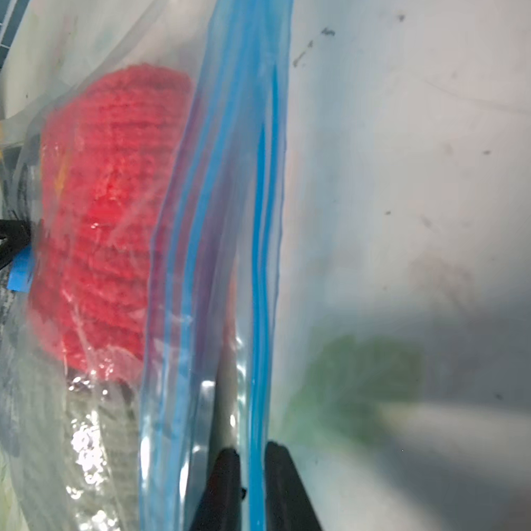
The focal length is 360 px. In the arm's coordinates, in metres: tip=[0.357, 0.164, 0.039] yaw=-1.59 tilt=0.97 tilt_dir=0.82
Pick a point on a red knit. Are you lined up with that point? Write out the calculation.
Red knit: pixel (110, 137)
Spot straight below the gripper: (306, 432)
Error right in the picture ≈ -0.059 m
Error up in the picture ≈ 0.098 m
Picture right, in the arm's axes = (cos(yaw), sin(yaw)) = (cos(-1.59), sin(-1.59)) = (-0.019, -1.000)
Picture up, in the arm's axes = (-sin(yaw), cos(yaw)) = (1.000, -0.019)
Move = error right * picture right + error up * picture up = -0.059 * (-0.019, -1.000) + 0.098 * (1.000, -0.019) = (0.099, 0.057) m
New position = tip + move = (0.357, 0.164) + (0.099, 0.057) = (0.456, 0.221) m
Length of the move = sqrt(0.099^2 + 0.057^2) = 0.114 m
Lined up (within 0.02 m)? 0.114 >= 0.02, so no
